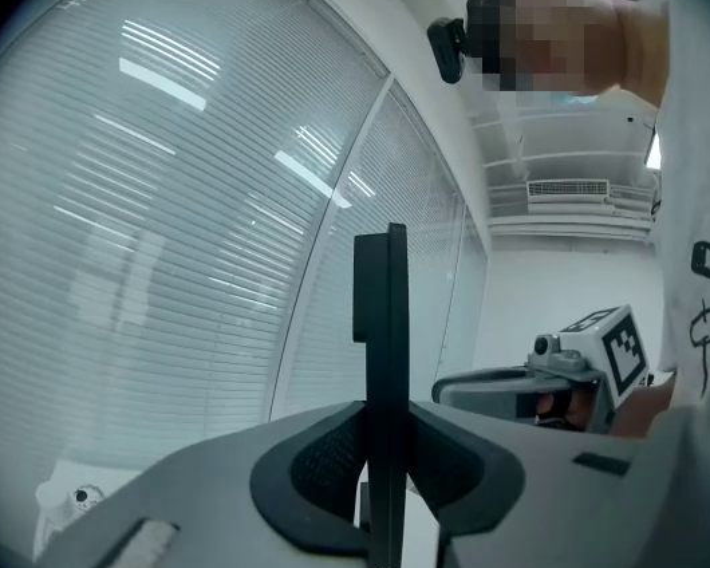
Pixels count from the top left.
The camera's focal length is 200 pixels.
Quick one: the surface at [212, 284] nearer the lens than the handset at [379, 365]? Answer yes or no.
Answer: no
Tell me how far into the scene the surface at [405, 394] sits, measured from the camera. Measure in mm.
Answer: 81
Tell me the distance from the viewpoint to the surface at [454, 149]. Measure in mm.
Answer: 1241
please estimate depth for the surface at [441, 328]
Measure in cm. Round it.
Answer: 114
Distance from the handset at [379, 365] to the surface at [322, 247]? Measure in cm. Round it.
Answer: 48
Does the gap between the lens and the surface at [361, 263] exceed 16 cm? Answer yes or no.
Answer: no
